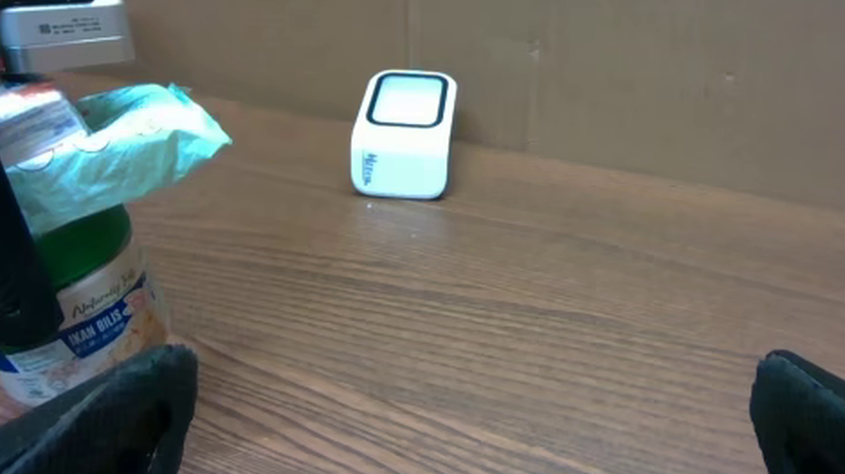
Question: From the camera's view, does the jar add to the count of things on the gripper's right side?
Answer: no

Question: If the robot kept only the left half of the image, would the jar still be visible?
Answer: yes

